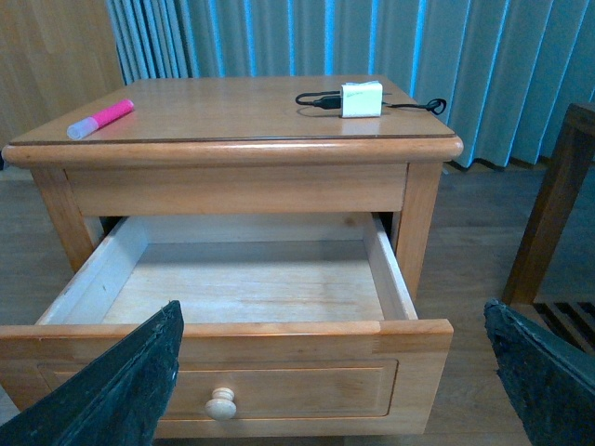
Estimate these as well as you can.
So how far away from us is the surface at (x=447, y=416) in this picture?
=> 62.2 cm
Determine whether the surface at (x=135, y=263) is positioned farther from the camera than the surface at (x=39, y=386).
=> yes
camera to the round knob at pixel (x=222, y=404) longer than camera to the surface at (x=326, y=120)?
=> no
